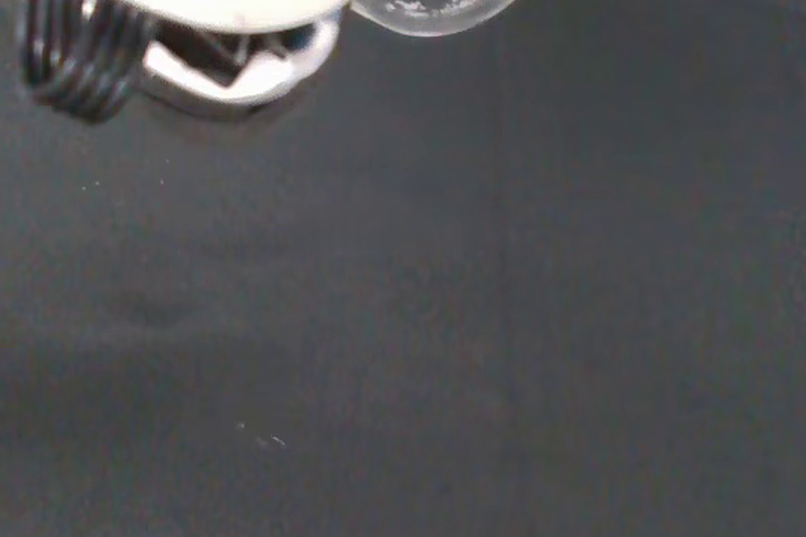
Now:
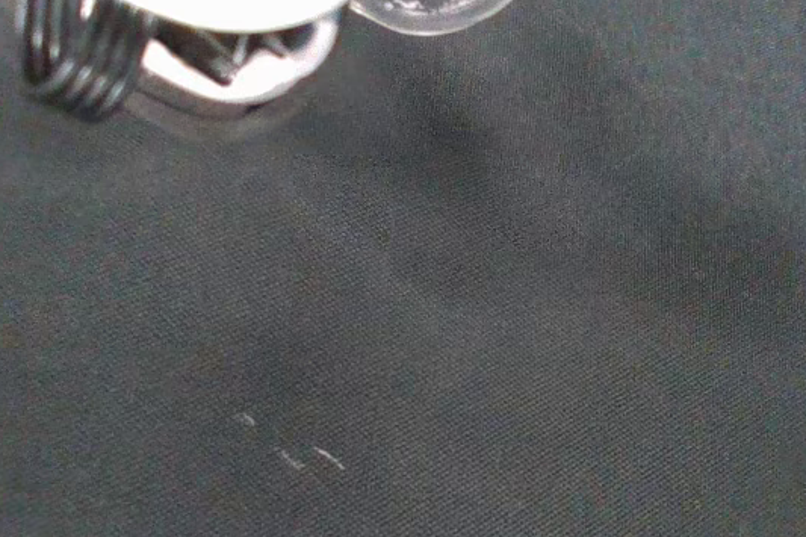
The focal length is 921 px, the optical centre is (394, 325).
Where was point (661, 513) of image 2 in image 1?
[441, 460]
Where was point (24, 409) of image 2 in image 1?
[147, 423]
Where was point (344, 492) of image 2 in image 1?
[290, 454]
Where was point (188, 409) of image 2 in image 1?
[217, 421]
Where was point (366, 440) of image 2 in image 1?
[299, 432]
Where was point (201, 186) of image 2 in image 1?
[215, 325]
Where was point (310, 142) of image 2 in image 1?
[264, 302]
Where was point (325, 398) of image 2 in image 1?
[279, 415]
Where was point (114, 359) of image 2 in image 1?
[183, 401]
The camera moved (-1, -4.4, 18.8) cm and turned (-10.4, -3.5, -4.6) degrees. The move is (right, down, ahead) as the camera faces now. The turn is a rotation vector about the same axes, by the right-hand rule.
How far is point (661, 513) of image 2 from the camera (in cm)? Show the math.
Match in image 1: (441, 460)
Lens distortion: small
With the camera's turn undone = (441, 460) rotated by (10.4, 3.5, 4.6) degrees = (493, 298)
Parallax in y = 298 − 513 = -215 px
Pixels from centre = 298 − 325 = -27 px
Depth = (focal length × move down − pixels from centre × move ahead) / parallax = (921 × (-4.4) − (-27) × 18.8) / (-215) = (-4052.4 − (-507.6)) / (-215) = -3544.8 / (-215) = 16.5 cm
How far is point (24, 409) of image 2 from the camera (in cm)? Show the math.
Match in image 1: (147, 423)
Lens distortion: small
With the camera's turn undone = (147, 423) rotated by (10.4, 3.5, 4.6) degrees = (206, 238)
Parallax in x = 206 − 24 = 182 px
Pixels from centre = 206 − 394 = -188 px
Depth = (focal length × move right − pixels from centre × move ahead) / parallax = (921 × (-1) − (-188) × 18.8) / 182 = (-921 − (-3534.4)) / 182 = 2613.4 / 182 = 14.4 cm
